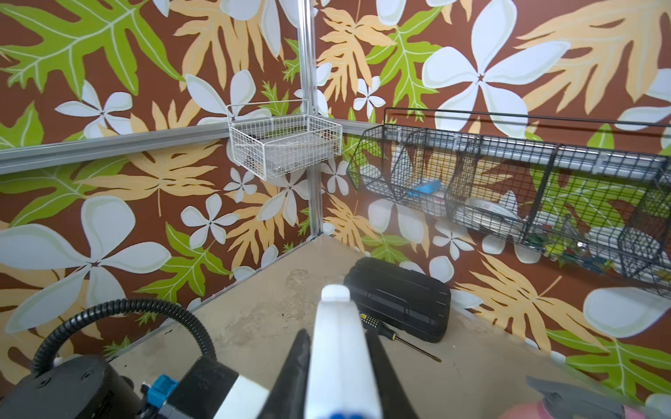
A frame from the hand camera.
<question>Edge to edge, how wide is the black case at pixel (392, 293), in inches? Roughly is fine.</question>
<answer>6 inches.</answer>
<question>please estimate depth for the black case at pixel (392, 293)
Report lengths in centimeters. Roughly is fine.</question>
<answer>56 centimeters.</answer>
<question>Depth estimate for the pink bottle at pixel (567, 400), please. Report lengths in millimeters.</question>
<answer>270 millimeters.</answer>
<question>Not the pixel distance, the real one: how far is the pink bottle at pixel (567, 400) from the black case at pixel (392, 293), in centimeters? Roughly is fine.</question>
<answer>32 centimeters.</answer>
